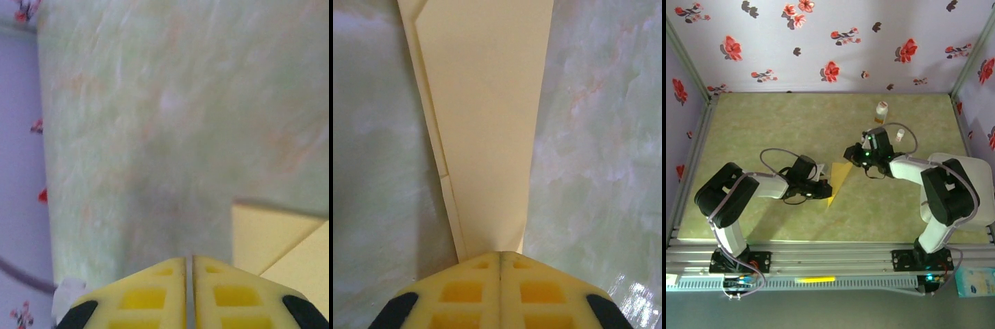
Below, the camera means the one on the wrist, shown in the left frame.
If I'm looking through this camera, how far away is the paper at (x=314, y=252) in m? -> 0.135 meters
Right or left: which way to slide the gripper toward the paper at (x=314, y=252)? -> right
